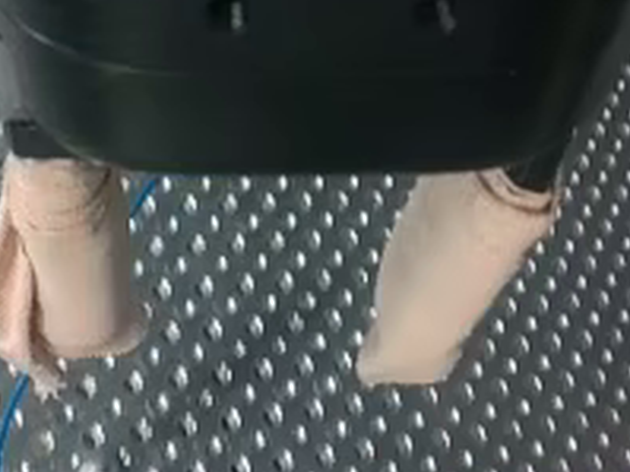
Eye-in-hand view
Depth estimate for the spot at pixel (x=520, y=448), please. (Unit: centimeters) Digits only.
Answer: 46.0
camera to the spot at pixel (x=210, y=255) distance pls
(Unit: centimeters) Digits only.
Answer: 43.0
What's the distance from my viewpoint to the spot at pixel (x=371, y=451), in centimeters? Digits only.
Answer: 42.6
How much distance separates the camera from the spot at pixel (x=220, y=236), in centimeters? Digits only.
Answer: 43.6
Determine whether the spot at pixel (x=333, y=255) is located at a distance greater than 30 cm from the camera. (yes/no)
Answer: yes
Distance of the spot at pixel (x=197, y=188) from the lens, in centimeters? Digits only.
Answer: 44.1
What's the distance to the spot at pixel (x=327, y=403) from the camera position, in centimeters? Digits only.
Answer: 42.5
